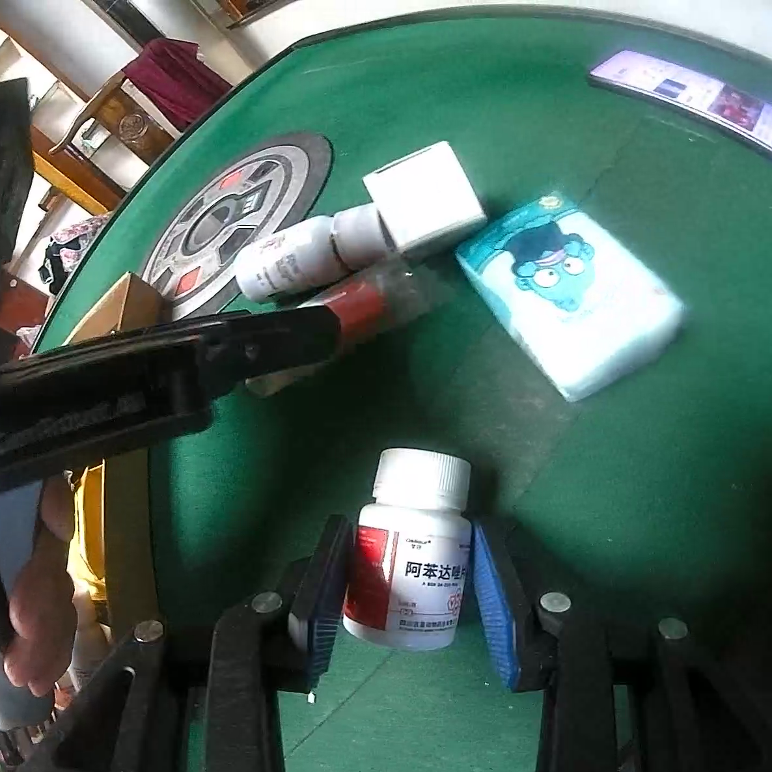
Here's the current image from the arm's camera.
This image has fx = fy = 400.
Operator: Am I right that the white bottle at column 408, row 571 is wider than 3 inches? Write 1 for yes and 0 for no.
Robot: 0
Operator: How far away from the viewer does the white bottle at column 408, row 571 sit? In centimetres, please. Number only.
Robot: 9.6
